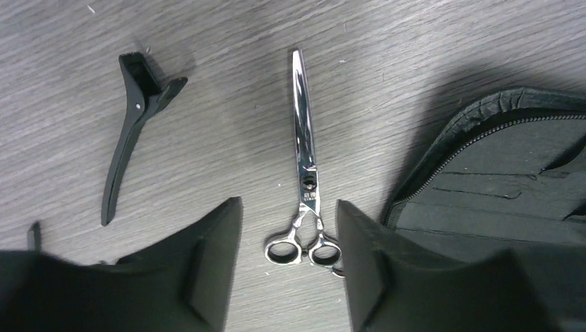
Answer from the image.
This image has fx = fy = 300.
Work out how far the open black zip case located at column 497, row 167 is from the camera's viewpoint. Round it.
Answer:
The camera is 6 inches from the open black zip case located at column 497, row 167.
From where the camera stands, is pixel column 482, row 220 or pixel column 556, row 148 closer?
Answer:
Looks like pixel column 556, row 148.
Which object has the greater depth, the black hair clip located at column 134, row 124 or pixel column 79, row 182?
Answer:
The more distant is pixel column 79, row 182.
